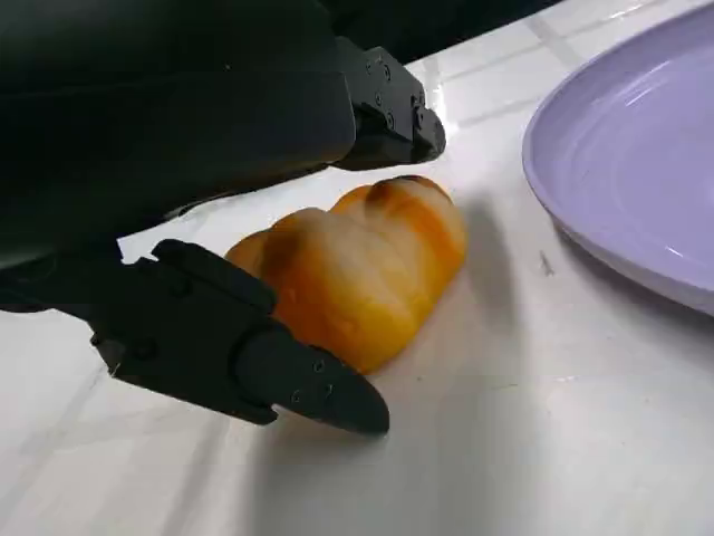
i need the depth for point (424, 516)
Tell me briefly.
Roughly 4 inches.
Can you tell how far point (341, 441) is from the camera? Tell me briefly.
I'd estimate 5 inches.
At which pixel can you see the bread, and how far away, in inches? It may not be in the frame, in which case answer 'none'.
(357, 269), 5 inches
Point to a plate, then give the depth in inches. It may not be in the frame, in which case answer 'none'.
(636, 168), 7 inches
